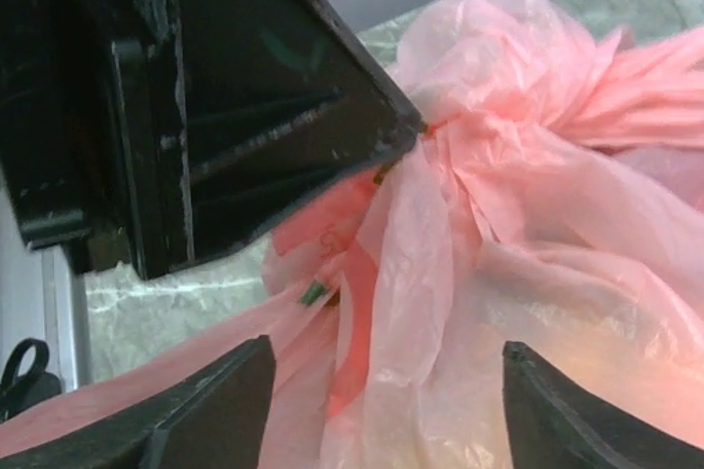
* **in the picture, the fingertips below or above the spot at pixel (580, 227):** Below.
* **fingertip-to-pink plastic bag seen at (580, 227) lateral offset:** Right 6.2 centimeters.
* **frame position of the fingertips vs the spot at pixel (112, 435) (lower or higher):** Higher.
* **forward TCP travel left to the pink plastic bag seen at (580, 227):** 5.6 centimeters.
